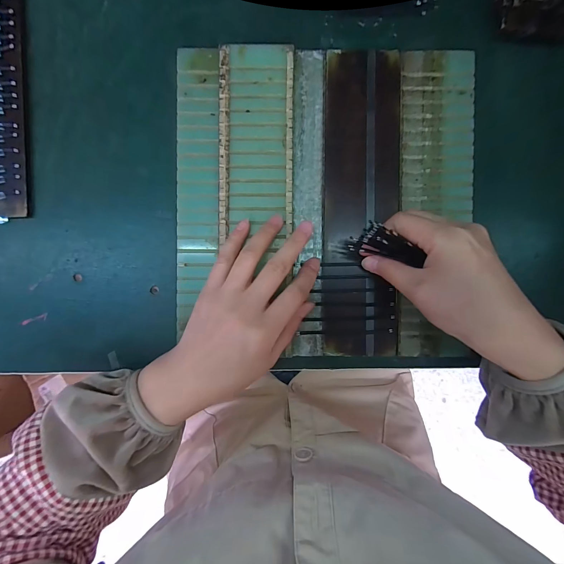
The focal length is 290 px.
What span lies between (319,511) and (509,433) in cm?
14.4

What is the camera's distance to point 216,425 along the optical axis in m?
0.379

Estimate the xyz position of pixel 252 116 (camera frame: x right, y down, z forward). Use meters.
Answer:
(-0.025, -0.142, 0.248)

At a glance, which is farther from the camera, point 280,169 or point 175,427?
point 280,169

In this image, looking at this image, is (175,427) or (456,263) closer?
(456,263)

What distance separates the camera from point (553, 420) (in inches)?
7.06

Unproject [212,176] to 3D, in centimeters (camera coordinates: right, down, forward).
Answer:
(-6.1, -9.3, 25.4)

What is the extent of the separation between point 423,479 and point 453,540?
0.061 metres

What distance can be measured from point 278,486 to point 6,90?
40.0 centimetres

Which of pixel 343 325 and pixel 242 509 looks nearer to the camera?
pixel 242 509

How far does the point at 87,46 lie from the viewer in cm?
25.7

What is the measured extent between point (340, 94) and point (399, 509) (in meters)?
0.323

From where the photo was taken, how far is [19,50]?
0.249m

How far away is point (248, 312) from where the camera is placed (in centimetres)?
20.6

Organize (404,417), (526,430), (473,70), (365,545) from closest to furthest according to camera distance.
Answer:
(365,545)
(526,430)
(473,70)
(404,417)

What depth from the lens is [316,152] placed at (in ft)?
0.829

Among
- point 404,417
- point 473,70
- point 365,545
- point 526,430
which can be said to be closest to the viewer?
point 365,545

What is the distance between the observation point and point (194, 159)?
0.253 meters

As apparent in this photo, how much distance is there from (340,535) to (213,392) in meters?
0.120

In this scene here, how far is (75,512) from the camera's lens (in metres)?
0.207

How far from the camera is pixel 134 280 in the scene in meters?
0.259

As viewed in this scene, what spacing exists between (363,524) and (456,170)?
0.280 metres

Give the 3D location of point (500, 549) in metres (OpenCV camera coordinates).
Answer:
(0.134, 0.164, 0.176)
